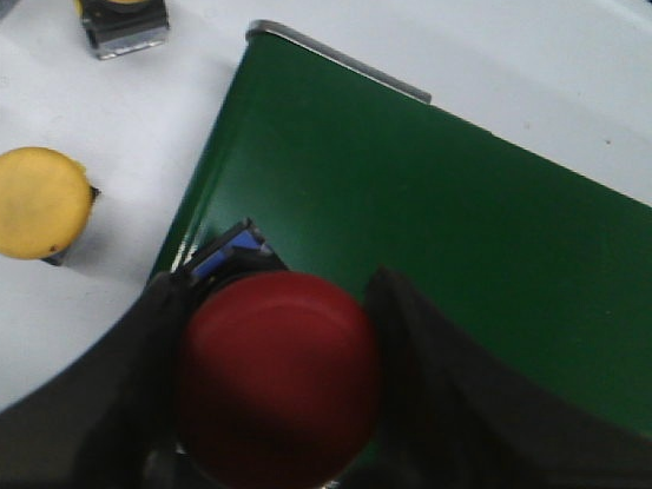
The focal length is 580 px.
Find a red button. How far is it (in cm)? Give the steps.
Location: (281, 376)
Opposite edges: (177, 380), (380, 380)
Size in pixels = 380 − 177 = 203 px
Real size ≈ 3.5 cm
Distance = focal length × real size ÷ size in pixels = 580 × 3.5 ÷ 203 = 10.0 cm
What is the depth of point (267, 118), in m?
0.22
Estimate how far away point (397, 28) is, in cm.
32.4
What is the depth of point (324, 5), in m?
0.32
